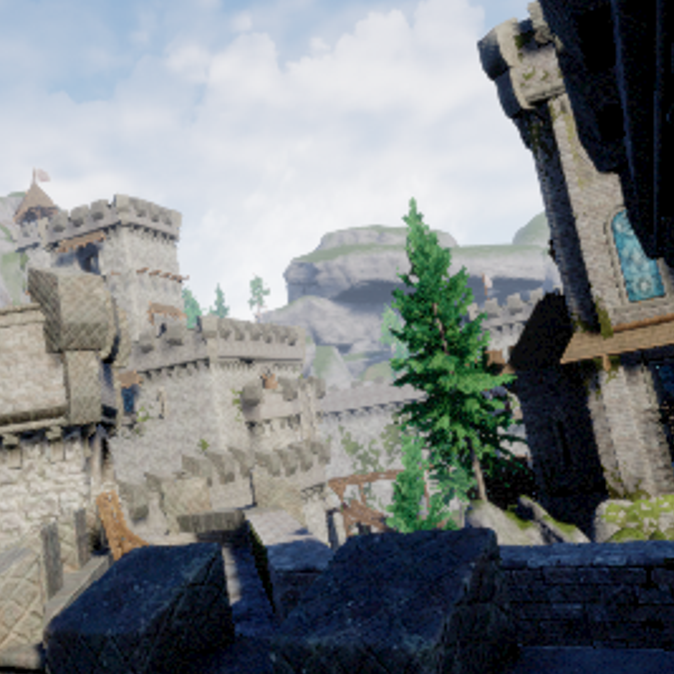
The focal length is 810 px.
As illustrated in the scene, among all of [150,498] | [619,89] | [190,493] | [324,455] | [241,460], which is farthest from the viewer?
[324,455]

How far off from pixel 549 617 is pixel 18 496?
13574 mm

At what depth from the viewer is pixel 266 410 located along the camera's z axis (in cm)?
7314

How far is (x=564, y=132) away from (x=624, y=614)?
1097 inches

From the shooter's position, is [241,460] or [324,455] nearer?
[241,460]

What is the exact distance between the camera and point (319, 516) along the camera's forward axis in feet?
217

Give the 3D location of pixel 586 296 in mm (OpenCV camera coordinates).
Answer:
(9999, -1726, 33903)

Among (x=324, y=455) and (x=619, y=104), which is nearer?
(x=619, y=104)

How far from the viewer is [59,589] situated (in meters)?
12.5

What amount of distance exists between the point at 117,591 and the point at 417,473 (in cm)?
1832

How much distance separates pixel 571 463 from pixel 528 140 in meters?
14.3

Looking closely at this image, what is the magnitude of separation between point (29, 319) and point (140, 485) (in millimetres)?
25246

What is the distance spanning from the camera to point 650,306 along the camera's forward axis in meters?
32.8

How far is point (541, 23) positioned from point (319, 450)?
41442mm

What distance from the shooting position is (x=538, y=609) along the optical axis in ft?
31.5

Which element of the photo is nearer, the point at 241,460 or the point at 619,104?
the point at 619,104

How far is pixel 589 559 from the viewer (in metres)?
9.32

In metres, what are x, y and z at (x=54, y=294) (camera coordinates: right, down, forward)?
(-6.75, -1.04, 18.58)

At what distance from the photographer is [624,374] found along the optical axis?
109 ft

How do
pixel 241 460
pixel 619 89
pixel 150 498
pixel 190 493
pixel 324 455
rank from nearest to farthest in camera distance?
pixel 619 89, pixel 190 493, pixel 150 498, pixel 241 460, pixel 324 455

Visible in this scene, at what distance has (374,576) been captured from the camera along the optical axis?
620 cm

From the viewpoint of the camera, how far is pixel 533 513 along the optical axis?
109 feet

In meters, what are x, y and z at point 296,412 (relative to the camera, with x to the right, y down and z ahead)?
(-4.03, 6.85, 74.92)
